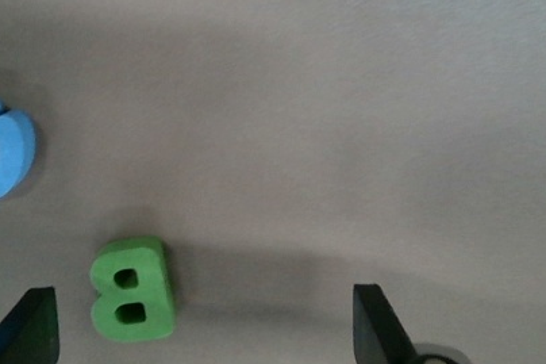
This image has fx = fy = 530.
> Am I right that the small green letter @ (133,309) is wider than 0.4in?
Yes
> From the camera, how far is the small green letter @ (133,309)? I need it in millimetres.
Estimated at 168mm.
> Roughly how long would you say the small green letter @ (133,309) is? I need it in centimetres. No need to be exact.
close to 3cm
